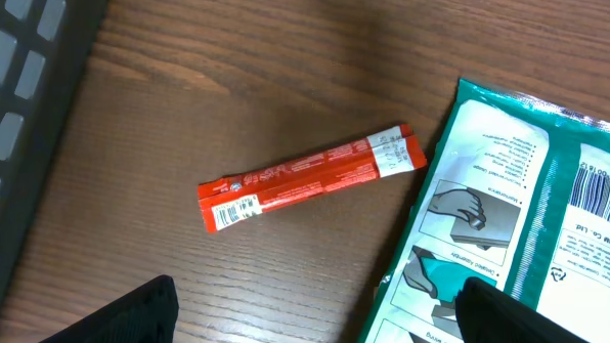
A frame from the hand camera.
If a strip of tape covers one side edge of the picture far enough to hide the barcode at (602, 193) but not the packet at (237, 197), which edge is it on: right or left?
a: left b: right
b
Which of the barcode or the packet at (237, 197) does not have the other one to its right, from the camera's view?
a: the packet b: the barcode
b
